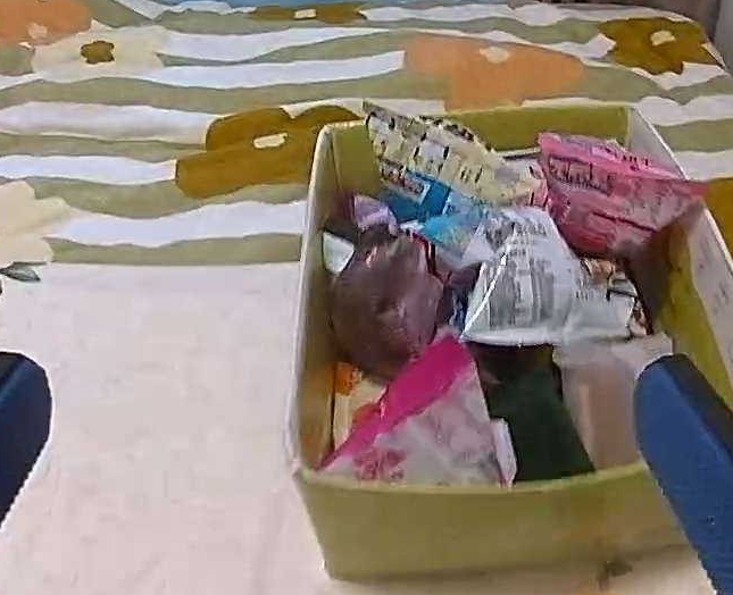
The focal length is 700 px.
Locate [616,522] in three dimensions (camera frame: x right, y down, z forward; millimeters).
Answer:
(127, 120, 332)

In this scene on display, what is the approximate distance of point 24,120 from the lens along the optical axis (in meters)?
1.08

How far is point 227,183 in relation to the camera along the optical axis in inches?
36.73

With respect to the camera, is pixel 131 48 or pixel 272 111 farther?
pixel 131 48

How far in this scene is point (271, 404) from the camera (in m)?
0.46

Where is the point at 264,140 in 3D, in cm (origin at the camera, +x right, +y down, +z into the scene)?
(-14.9, -22.8, 99.0)

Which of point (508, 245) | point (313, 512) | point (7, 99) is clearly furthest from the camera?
point (7, 99)

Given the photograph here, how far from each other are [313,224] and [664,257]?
9.57 inches

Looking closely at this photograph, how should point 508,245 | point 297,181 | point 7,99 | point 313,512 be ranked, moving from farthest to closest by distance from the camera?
1. point 7,99
2. point 297,181
3. point 508,245
4. point 313,512

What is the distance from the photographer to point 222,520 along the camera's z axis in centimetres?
40.2

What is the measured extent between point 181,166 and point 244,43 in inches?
13.55

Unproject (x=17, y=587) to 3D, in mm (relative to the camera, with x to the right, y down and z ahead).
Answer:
(-206, 188, 365)

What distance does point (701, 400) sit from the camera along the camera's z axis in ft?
0.34

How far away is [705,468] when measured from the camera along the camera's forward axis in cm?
9.5

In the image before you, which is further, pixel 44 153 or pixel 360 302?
pixel 44 153

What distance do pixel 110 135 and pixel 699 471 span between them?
109.6 cm

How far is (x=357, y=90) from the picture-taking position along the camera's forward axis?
41.76 inches

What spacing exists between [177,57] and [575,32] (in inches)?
29.55

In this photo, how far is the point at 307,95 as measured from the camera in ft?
3.48

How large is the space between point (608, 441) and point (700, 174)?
0.67 meters

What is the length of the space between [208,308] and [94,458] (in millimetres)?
152

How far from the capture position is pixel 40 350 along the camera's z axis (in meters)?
0.51

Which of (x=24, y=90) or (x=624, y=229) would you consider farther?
(x=24, y=90)
